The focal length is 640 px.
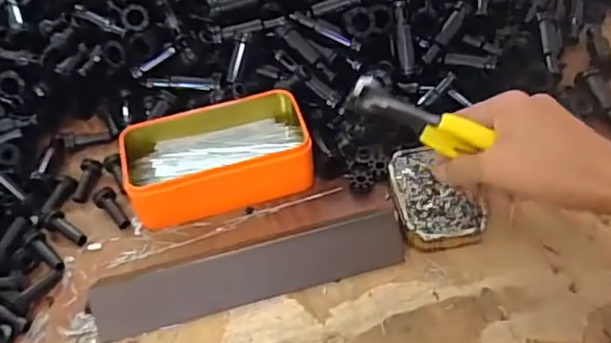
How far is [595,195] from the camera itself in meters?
0.351

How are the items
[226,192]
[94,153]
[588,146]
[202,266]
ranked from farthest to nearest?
1. [94,153]
2. [226,192]
3. [202,266]
4. [588,146]

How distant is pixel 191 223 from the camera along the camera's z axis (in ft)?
1.640

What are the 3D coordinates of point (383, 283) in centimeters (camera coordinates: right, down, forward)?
(5.5, 7.9, 45.1)

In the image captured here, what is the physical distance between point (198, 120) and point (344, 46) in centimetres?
14.3

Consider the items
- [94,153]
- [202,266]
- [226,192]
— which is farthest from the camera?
[94,153]

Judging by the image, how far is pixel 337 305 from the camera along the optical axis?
1.455 ft

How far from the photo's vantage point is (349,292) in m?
0.448

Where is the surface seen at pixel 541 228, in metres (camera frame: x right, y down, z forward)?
(0.174, 0.042, 0.470)

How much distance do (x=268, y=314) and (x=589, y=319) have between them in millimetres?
213

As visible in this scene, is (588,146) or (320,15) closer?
(588,146)

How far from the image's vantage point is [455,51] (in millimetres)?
564

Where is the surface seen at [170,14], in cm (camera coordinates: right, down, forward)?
(-12.1, -14.1, 57.2)

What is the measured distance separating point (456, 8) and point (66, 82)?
0.352 meters

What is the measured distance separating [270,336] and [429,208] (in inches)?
5.86

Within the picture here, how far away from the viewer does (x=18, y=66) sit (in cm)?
56.2

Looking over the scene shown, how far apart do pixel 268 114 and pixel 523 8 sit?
0.272 metres

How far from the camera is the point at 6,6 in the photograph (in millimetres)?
574

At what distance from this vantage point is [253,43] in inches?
21.48

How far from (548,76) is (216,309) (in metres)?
0.324

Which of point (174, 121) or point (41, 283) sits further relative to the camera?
point (174, 121)

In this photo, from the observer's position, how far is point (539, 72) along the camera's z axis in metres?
0.529

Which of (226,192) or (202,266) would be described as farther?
(226,192)
